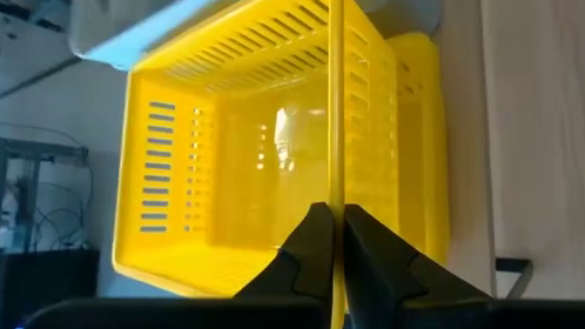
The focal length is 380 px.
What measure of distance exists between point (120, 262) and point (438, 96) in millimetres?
180

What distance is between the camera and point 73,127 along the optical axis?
114.71 inches

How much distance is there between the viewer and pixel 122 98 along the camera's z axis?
2481 millimetres

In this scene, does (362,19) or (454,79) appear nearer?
(362,19)

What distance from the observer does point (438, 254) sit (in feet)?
0.59

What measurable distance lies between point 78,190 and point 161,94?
2.90 meters

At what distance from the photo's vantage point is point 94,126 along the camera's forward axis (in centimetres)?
269.1

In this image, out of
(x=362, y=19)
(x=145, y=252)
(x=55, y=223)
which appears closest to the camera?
(x=362, y=19)

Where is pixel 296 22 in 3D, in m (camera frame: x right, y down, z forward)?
(0.002, -0.056, 0.148)

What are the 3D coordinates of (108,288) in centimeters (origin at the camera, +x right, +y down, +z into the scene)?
(-110.3, 74.5, 233.8)

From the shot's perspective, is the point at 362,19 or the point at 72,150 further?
the point at 72,150

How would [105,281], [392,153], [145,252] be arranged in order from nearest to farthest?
1. [392,153]
2. [145,252]
3. [105,281]

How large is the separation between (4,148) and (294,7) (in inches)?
118.05

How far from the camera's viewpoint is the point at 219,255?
21.3 cm

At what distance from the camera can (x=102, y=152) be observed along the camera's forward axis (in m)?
2.57

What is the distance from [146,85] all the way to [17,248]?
10.199 feet

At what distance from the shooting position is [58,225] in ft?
9.24

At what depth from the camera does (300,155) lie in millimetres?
202

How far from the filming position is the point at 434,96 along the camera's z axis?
0.18 meters

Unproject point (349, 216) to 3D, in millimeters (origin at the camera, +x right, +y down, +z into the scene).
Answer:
(14, 13, 95)

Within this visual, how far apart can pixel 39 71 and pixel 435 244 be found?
13.745 ft

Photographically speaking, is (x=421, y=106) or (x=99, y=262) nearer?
(x=421, y=106)

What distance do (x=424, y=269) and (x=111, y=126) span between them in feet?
9.05
